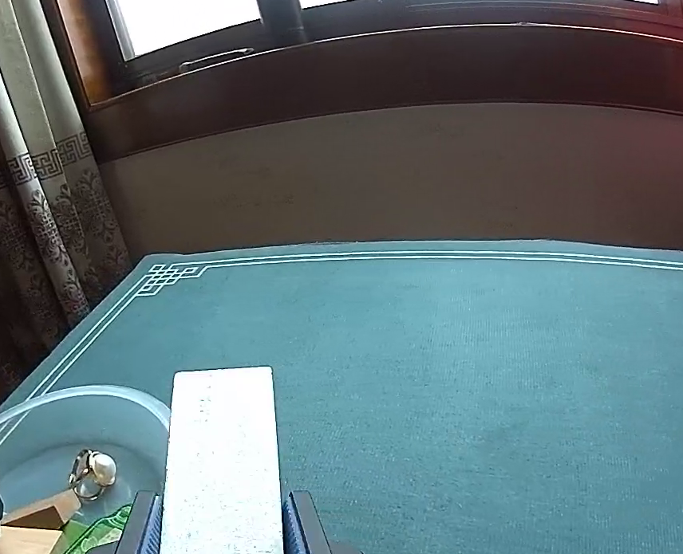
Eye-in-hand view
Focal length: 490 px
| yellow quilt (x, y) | Not in this picture |
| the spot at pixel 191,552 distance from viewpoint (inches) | 4 |
